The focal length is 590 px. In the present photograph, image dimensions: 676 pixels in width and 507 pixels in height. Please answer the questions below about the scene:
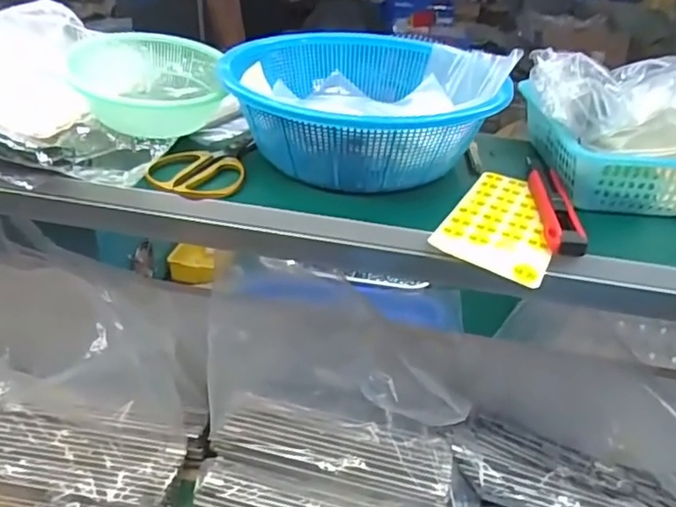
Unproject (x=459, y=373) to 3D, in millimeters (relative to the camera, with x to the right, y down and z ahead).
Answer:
(149, 148, 729)

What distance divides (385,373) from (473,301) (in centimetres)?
14.5

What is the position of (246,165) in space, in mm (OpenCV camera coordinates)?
(-90, -87, 578)

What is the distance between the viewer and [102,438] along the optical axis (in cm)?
73.3

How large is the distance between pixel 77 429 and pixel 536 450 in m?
0.571

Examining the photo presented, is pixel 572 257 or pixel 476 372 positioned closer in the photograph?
pixel 572 257

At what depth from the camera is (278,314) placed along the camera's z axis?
66.6 centimetres

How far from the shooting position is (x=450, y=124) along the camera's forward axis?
20.15 inches

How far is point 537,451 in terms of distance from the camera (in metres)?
0.717

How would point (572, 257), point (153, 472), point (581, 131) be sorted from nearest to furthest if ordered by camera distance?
1. point (572, 257)
2. point (581, 131)
3. point (153, 472)

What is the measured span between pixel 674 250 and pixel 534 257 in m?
0.179

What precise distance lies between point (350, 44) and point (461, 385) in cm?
43.1

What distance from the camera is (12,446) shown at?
0.733 m

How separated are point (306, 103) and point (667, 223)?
1.283 ft

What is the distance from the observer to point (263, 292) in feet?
2.135

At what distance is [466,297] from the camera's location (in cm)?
71.9

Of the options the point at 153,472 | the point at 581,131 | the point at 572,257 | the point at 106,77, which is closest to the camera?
the point at 572,257

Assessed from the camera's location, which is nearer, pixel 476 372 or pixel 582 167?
pixel 582 167

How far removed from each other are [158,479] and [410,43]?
601mm

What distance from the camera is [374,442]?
693 mm

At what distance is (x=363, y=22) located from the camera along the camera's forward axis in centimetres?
118.1

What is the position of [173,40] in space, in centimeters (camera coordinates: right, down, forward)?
(-18.0, -23.3, 64.3)
